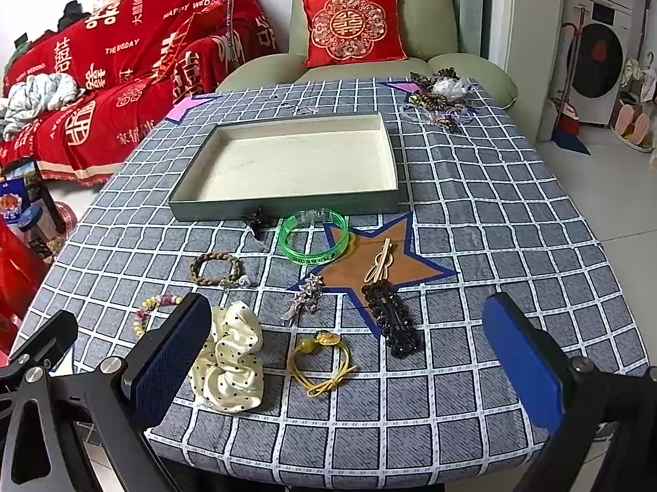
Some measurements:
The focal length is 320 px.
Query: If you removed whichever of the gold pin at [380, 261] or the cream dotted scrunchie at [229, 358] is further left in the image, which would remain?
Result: the gold pin
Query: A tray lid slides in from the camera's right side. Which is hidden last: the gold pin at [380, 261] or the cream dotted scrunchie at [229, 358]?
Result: the cream dotted scrunchie
